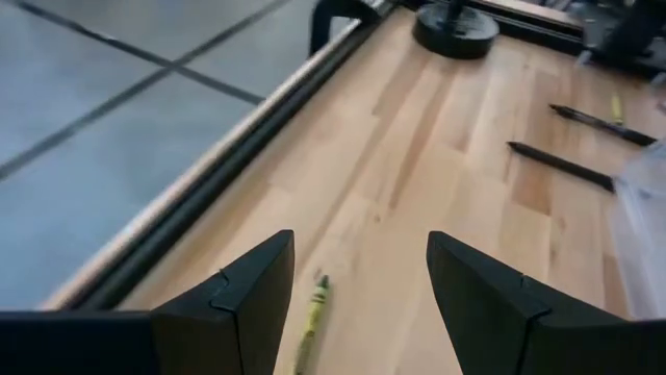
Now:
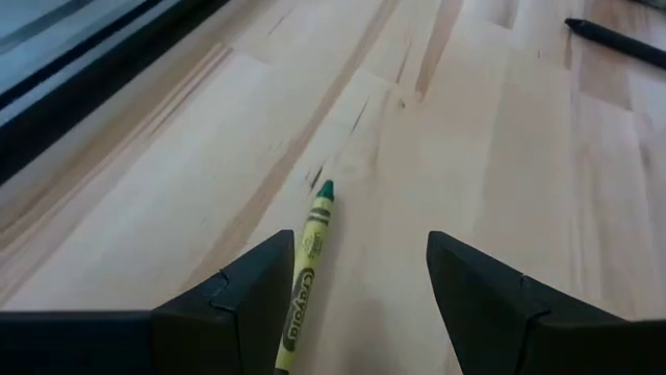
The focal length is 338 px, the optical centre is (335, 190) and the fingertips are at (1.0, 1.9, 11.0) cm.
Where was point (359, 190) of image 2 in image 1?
[346, 281]
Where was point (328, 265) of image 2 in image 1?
[323, 331]
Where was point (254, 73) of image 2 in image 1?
[282, 201]
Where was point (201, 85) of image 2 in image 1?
[250, 212]
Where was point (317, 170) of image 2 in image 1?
[318, 268]
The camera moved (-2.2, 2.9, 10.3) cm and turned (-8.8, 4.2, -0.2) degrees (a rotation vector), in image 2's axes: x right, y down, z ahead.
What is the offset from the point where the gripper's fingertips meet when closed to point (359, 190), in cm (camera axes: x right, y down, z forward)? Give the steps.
In image 1: (346, 281)
Lens distortion: small
Without the rotation = (346, 281) rotated by (8.8, -4.2, 0.2) degrees = (321, 227)
Disparity in x = 321 - 359 = -38 px
Pixels from centre = 321 - 335 = -14 px
Depth = (focal length · move right - pixels from centre · move ahead) / disparity = (338 · (-2.2) - (-14) · 10.3) / (-38) = (-743.6 - (-144.2)) / (-38) = -599.4 / (-38) = 15.8 cm
Right of the camera = (x - centre x) · depth / focal length = (359 - 335) · 15.8 / 338 = 1.1 cm
Down from the camera = (y - centre y) · depth / focal length = (190 - 190) · 15.8 / 338 = 0.0 cm
From the fingertips = (right, down, depth) - fingertips = (1.1, 0.0, 15.8) - (1.0, 1.9, 11.0) = (0.1, -1.9, 4.8) cm
If I closed now, would that point be between the fingertips? no
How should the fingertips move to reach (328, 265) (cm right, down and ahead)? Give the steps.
In image 1: (323, 331)
Lens distortion: small
Without the rotation = (323, 331) rotated by (8.8, -4.2, 0.2) degrees = (299, 274)
Disparity in x = 299 - 328 = -29 px
Pixels from centre = 299 - 335 = -36 px
Depth = (focal length · move right - pixels from centre · move ahead) / disparity = (338 · (-2.2) - (-36) · 10.3) / (-29) = (-743.6 - (-370.8)) / (-29) = -372.8 / (-29) = 12.9 cm
Right of the camera = (x - centre x) · depth / focal length = (328 - 335) · 12.9 / 338 = -0.3 cm
Down from the camera = (y - centre y) · depth / focal length = (265 - 190) · 12.9 / 338 = 2.9 cm
From the fingertips = (right, down, depth) - fingertips = (-0.3, 2.9, 12.9) - (1.0, 1.9, 11.0) = (-1.3, 1.0, 1.9) cm
If I closed now, would that point be between the fingertips? maybe
